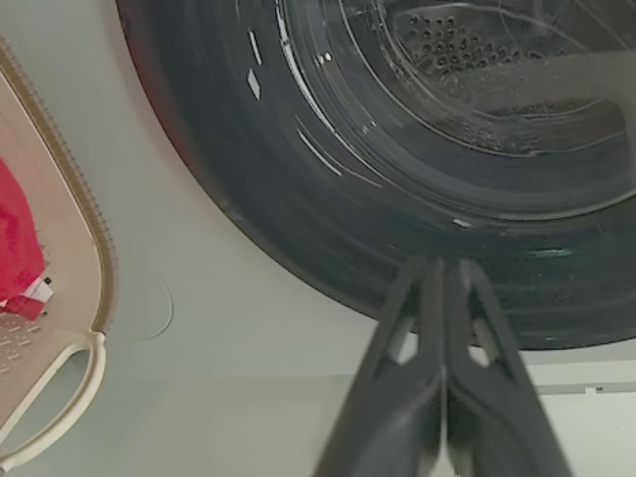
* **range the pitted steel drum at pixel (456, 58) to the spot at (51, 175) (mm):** 275
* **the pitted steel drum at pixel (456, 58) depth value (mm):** 440
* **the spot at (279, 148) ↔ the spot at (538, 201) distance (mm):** 176
